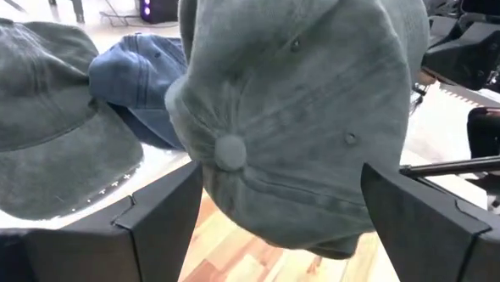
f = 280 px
Prompt: If the top button at pixel (10, 21) gets towed away from the middle of the image, which side goes last, left or right?
[A] right [B] left
Response: [A] right

Prompt: Sliding a ruler held flat across the picture from its bottom edge upward, which of the hat at pixel (63, 147) or the top button at pixel (10, 21) does the ruler reach first?
[A] the top button [B] the hat
Response: [B] the hat

Prompt: If the hat at pixel (63, 147) were moved farther out on its current side of the gripper, which way would it go in the image, right or left?
[A] left [B] right
Response: [A] left

